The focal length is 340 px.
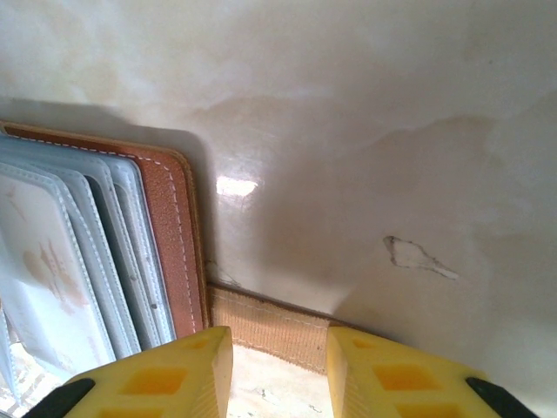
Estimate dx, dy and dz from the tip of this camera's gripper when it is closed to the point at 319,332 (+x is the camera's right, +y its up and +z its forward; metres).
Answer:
(0.011, 0.003, 0.001)

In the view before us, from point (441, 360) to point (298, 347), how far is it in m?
0.042

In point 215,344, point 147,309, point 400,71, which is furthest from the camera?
point 147,309

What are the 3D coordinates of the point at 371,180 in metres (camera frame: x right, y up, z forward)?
(0.018, 0.006, 0.068)

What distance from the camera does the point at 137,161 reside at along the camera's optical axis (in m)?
0.079

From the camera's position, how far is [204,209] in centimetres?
8.7

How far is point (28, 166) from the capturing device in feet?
0.263

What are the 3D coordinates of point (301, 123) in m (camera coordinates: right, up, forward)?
(0.005, 0.018, 0.068)

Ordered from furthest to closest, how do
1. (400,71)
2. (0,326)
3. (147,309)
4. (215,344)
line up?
(0,326) → (147,309) → (215,344) → (400,71)

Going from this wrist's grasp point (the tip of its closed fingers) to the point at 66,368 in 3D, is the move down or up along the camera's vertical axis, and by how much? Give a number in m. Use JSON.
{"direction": "down", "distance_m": 0.023}

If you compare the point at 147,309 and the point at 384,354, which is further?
the point at 147,309

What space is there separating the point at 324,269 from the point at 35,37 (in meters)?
0.088

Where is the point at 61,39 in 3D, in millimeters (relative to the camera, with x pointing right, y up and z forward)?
(-50, 40, 78)

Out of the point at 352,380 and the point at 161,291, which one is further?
the point at 161,291

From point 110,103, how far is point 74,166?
0.057 ft

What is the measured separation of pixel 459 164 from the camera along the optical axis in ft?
0.200

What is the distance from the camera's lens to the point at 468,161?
60mm

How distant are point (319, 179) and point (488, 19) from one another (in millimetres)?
38

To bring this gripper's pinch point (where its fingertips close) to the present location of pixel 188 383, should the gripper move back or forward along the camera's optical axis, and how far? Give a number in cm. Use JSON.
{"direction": "back", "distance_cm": 3.1}

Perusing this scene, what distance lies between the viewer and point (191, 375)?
6.5 cm

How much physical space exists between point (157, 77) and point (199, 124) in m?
0.013

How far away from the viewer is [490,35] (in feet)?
0.166

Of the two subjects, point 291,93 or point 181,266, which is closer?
point 291,93

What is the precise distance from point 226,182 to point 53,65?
51 millimetres

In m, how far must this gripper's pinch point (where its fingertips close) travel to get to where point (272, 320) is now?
0.007

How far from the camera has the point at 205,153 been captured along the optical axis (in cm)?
7.9

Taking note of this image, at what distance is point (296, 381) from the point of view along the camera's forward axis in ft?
0.359
